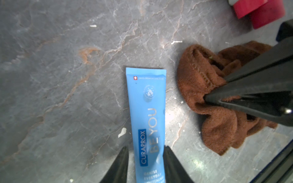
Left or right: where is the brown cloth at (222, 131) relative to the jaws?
Confirmed: right.
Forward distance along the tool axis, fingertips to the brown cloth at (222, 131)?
2.6 centimetres.
